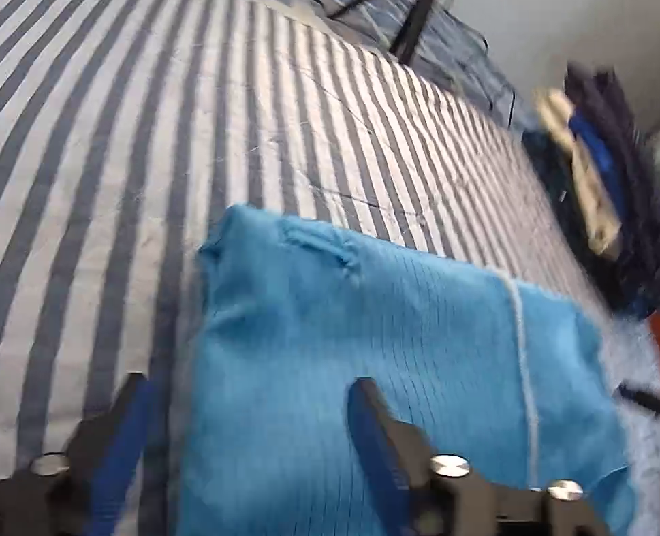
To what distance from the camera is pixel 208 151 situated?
219 mm

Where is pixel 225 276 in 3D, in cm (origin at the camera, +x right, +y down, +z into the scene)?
(-3.9, 0.3, 15.6)

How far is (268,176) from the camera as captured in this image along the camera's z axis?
9.29 inches

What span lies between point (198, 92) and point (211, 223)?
109mm

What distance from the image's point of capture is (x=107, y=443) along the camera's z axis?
72 mm

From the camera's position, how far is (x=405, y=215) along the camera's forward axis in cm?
30.0

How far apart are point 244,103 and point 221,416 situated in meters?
0.211

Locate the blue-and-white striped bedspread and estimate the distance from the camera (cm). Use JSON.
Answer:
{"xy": [7, 186], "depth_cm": 13.8}

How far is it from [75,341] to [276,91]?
0.237 meters

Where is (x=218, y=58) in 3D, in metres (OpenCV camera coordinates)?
(-0.077, -0.159, 0.279)

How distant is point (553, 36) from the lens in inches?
59.51

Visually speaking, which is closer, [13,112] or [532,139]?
[13,112]

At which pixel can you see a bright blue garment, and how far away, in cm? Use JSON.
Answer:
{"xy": [381, 364], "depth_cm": 17.3}

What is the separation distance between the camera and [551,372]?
25.4 centimetres

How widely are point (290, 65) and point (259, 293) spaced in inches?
10.17

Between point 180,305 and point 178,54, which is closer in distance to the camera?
point 180,305

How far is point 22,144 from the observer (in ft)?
0.498

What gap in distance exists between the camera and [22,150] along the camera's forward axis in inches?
5.92

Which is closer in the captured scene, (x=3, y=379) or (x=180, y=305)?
(x=3, y=379)
